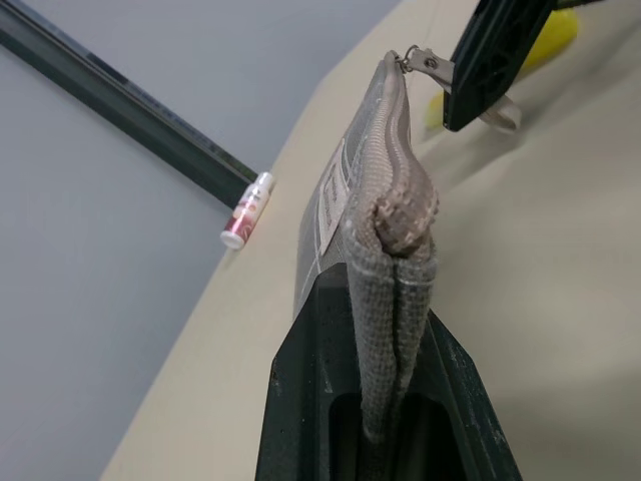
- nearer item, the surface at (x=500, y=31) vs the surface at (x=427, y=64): The surface at (x=500, y=31)
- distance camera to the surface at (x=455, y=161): 10.1 in
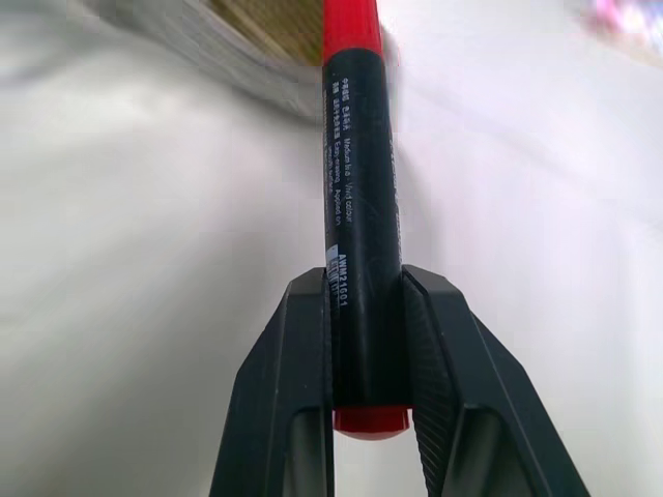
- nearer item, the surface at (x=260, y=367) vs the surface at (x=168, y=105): The surface at (x=260, y=367)
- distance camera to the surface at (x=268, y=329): 2.8 in
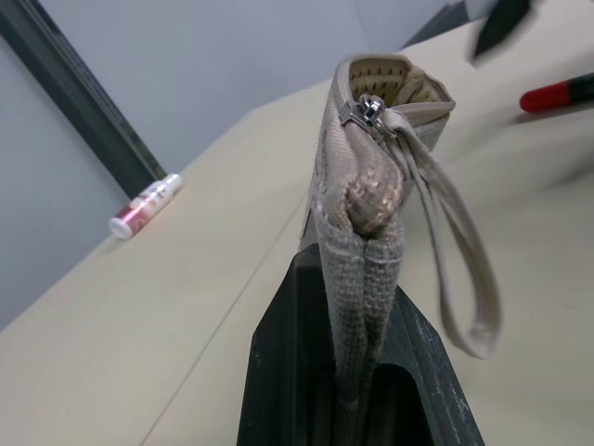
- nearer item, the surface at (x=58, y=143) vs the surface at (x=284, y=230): The surface at (x=284, y=230)
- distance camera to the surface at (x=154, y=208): 21.9 in
